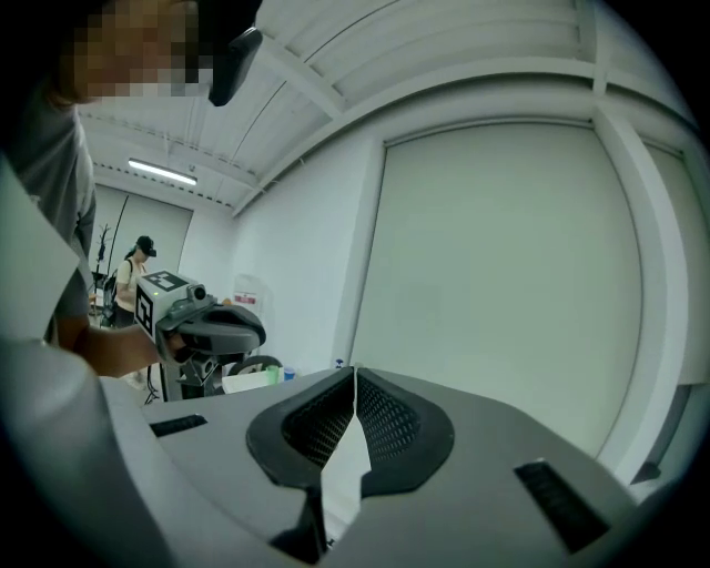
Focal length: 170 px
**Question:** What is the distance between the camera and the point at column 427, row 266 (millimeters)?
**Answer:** Around 782 mm

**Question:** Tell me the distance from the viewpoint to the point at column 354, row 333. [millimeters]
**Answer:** Around 960 mm

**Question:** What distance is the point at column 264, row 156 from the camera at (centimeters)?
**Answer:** Around 160.6 cm

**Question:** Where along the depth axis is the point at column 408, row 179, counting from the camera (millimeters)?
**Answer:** Around 928 mm

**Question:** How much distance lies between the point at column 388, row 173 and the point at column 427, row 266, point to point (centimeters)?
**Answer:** Around 73.0 cm

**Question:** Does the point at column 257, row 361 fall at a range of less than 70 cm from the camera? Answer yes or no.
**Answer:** No

